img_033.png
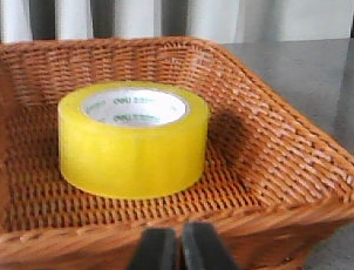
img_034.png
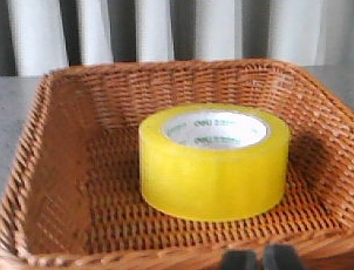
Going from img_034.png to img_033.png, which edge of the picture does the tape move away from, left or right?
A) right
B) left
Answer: A
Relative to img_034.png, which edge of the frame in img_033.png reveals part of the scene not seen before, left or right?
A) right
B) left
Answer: A
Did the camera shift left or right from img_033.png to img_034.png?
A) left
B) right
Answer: A
